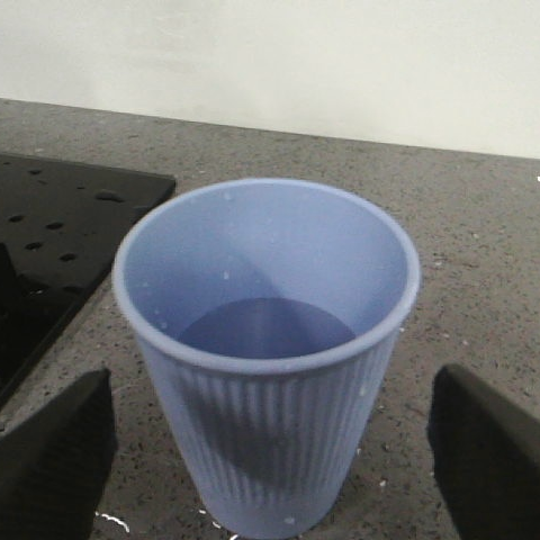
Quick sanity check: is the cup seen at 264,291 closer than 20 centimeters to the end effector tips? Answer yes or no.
Yes.

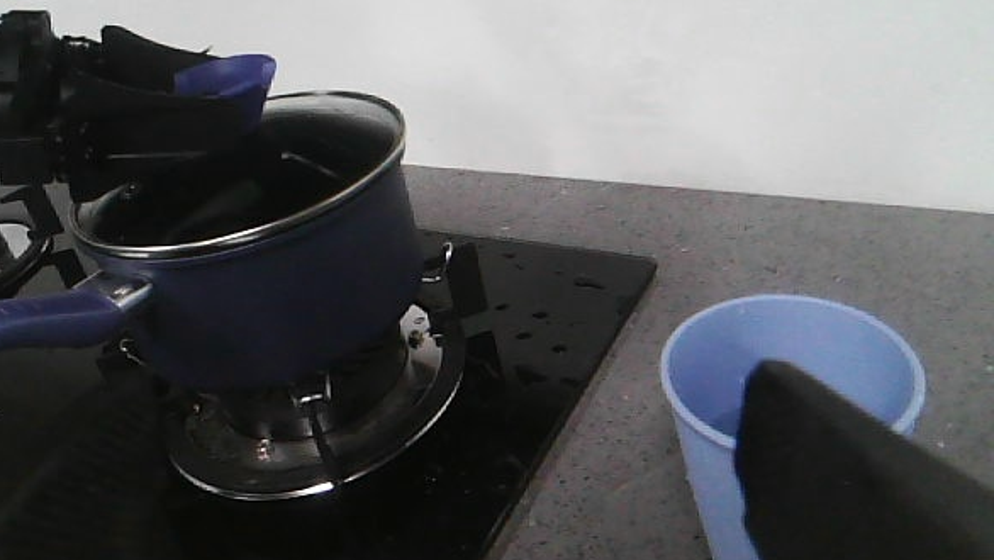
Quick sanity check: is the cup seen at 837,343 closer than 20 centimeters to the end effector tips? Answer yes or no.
No.

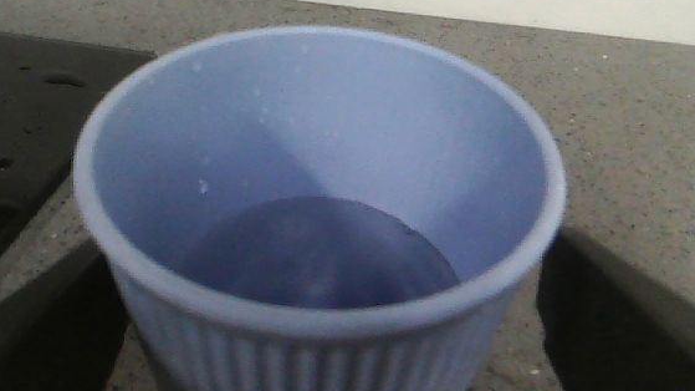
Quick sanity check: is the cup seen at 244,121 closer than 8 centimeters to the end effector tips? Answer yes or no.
Yes.

